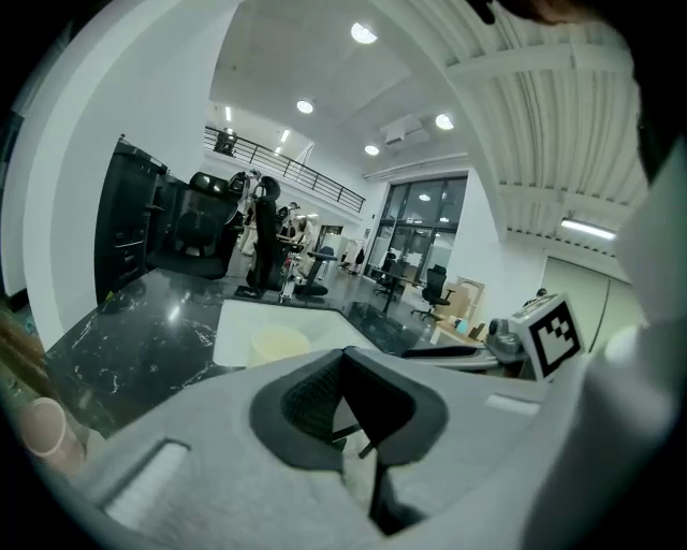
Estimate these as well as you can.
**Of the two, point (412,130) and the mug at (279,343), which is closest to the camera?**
the mug at (279,343)

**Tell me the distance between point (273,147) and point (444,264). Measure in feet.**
23.8 ft

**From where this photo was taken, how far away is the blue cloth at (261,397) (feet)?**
I don't see the blue cloth anywhere in the frame.

